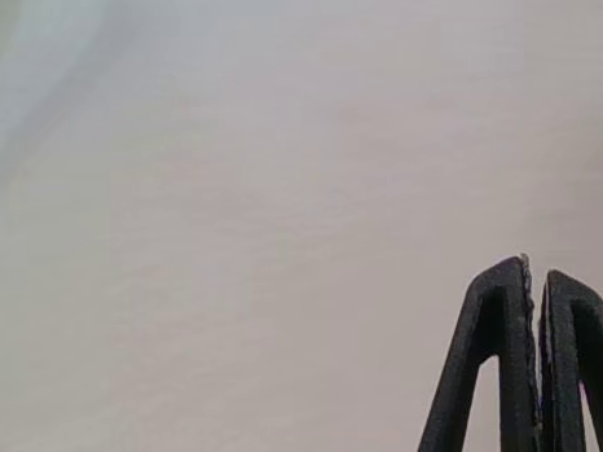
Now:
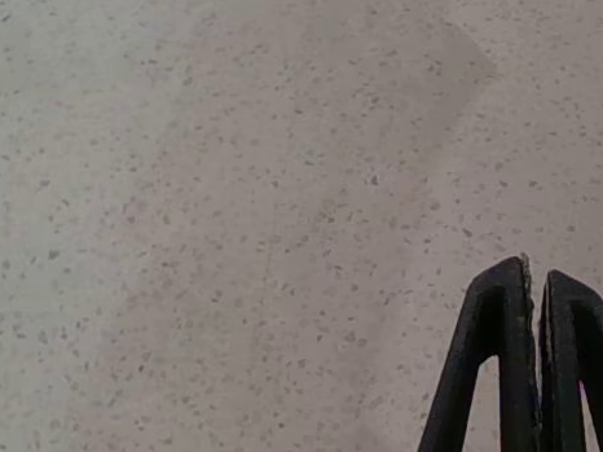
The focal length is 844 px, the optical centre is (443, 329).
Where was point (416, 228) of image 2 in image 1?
out of view
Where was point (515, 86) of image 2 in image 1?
out of view
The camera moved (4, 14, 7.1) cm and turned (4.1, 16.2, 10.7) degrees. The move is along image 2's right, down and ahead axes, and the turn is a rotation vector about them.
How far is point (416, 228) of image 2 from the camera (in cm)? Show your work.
In image 1: out of view, so can't triangulate
Estimated depth ≈ 33.3 cm
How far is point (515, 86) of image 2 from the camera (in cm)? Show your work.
In image 1: out of view, so can't triangulate
Estimated depth ≈ 36.1 cm
